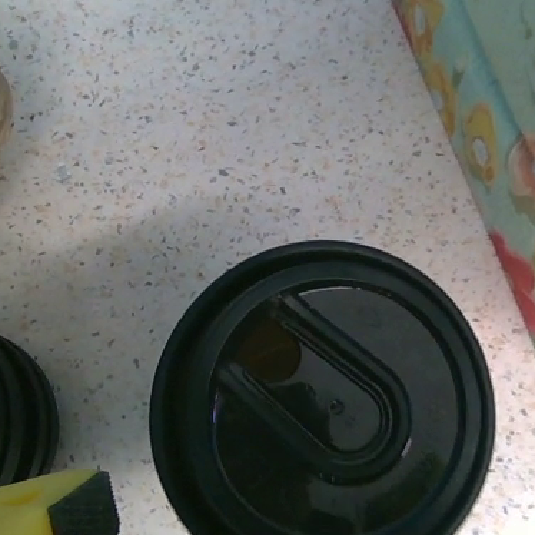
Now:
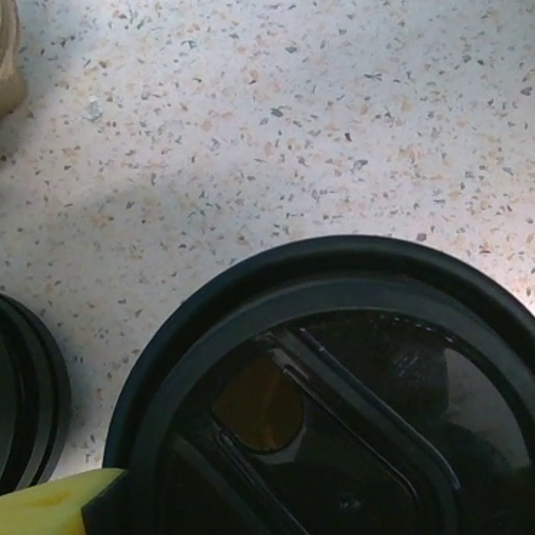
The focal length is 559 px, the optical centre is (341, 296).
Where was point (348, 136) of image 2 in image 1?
[283, 190]
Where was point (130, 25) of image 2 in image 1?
[93, 103]
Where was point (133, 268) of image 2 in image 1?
[104, 304]
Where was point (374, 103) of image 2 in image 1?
[301, 164]
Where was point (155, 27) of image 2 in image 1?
[115, 105]
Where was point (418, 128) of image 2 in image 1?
[338, 182]
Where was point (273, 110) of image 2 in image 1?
[220, 171]
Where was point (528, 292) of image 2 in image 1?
hidden
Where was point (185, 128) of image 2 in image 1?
[145, 186]
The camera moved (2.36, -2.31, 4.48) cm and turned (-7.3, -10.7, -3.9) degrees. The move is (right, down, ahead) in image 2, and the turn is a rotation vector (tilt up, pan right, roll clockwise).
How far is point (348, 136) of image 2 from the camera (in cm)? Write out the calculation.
Same point in image 1: (283, 190)
Lens distortion: small
Without the rotation = (283, 190) rotated by (7.3, 10.7, 3.9) degrees = (398, 114)
Parallax in x = 398 - 348 = 50 px
Pixels from centre = 398 - 341 = 57 px
Depth = (focal length × move right - pixels from centre × move ahead) / parallax = (559 × 2.36 - 57 × 4.48) / 50 = (1319.24 - 255.36) / 50 = 1063.88 / 50 = 21.3 cm
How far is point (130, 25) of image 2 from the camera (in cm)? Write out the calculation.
Same point in image 1: (93, 103)
Lens distortion: small
Without the rotation = (93, 103) rotated by (7.3, 10.7, 3.9) degrees = (216, 21)
Parallax in x = 216 - 130 = 86 px
Pixels from centre = 216 - 341 = -125 px
Depth = (focal length × move right - pixels from centre × move ahead) / parallax = (559 × 2.36 - (-125) × 4.48) / 86 = (1319.24 - (-560)) / 86 = 1879.24 / 86 = 21.9 cm
